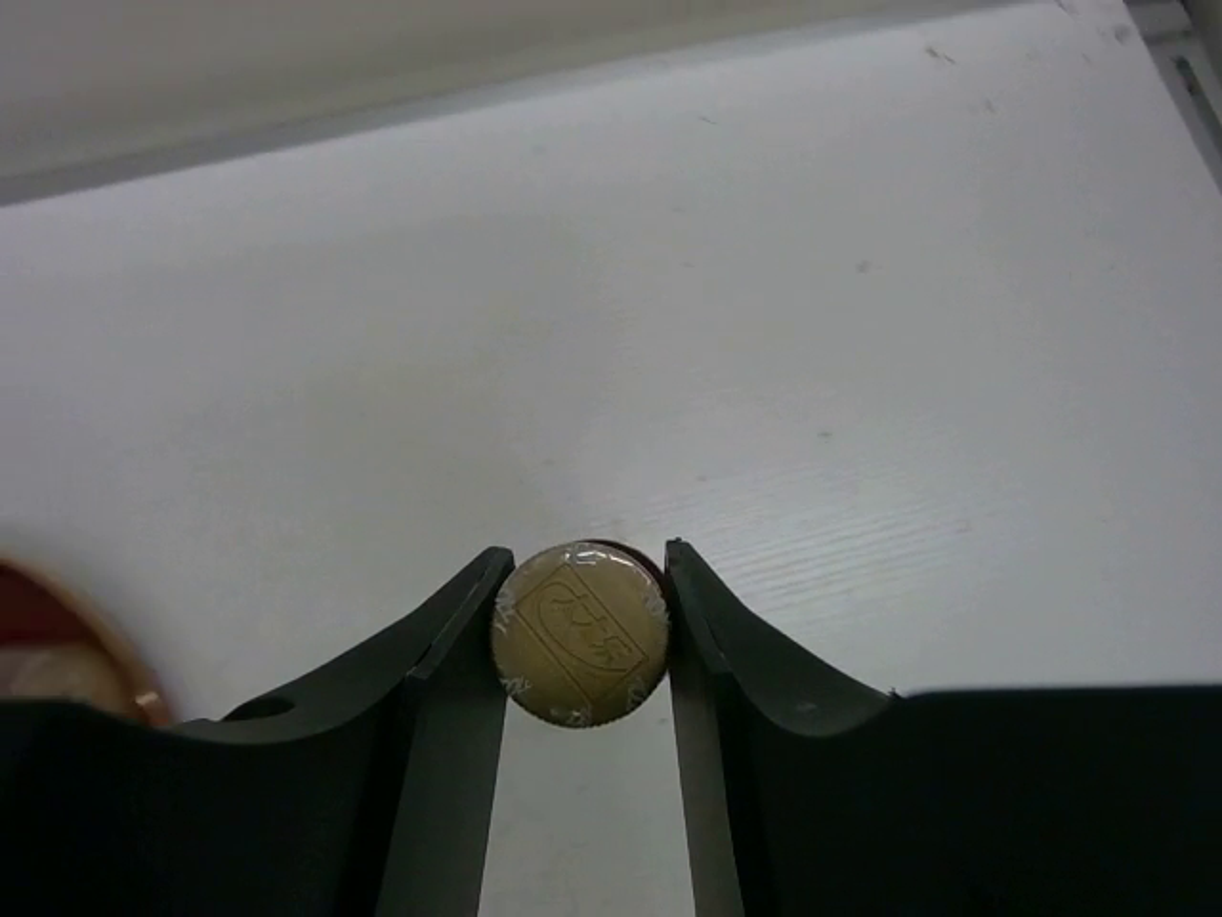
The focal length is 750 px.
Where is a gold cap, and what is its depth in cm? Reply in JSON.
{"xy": [579, 621], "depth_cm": 11.4}
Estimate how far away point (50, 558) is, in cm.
33.5
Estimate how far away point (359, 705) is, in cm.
7.4
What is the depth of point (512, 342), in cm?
35.6
